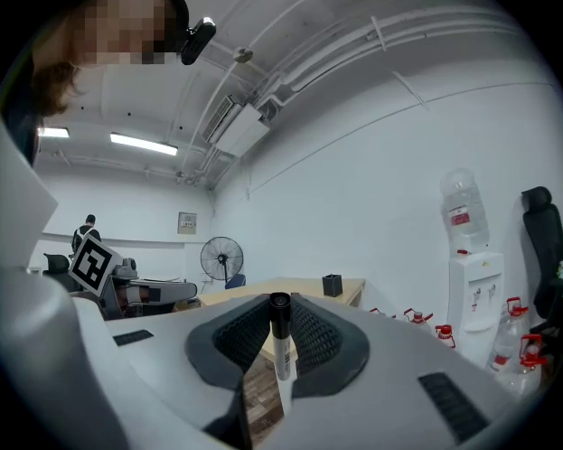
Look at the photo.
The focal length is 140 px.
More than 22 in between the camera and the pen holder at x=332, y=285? Yes
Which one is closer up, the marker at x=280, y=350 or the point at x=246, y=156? The marker at x=280, y=350
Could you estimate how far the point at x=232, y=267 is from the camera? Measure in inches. Around 100 in
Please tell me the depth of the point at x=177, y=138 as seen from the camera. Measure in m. Around 1.99 m
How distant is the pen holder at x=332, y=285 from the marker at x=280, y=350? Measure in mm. Around 736 mm
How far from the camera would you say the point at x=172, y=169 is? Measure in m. Around 2.60 m
